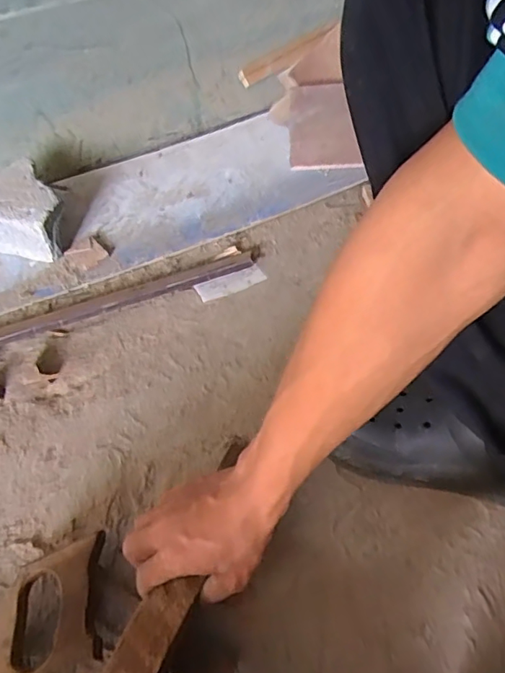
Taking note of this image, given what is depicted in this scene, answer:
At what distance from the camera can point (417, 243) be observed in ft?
0.809

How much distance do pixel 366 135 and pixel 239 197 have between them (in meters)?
0.466

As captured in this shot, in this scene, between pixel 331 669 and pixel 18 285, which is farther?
pixel 18 285

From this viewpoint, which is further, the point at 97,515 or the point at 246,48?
the point at 246,48

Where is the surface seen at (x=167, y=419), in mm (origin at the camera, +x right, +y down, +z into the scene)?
(-95, 92, 593)

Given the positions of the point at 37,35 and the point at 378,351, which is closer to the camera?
the point at 378,351

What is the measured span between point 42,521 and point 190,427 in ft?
0.564

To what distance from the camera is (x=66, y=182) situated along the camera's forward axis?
0.805 metres

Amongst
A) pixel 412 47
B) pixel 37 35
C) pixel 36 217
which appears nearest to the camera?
pixel 412 47

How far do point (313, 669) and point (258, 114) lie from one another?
0.778m

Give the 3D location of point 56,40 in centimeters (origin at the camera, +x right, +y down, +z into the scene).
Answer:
(-28.7, -43.6, 77.2)

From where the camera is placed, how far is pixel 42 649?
1.570 feet

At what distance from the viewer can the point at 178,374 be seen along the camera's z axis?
0.622m

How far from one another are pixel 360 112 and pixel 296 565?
1.294 ft

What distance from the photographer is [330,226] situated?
74.6 cm

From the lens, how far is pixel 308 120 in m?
0.789

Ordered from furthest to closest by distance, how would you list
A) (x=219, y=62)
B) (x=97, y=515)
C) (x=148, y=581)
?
1. (x=219, y=62)
2. (x=97, y=515)
3. (x=148, y=581)

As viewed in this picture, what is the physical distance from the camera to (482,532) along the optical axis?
19.87 inches

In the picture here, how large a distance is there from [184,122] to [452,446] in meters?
0.650

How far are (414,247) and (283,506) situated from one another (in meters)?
0.224

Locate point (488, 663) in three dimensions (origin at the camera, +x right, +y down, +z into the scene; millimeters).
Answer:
(198, 275, 447)

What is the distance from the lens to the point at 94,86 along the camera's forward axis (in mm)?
831

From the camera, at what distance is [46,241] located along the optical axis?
0.687 metres
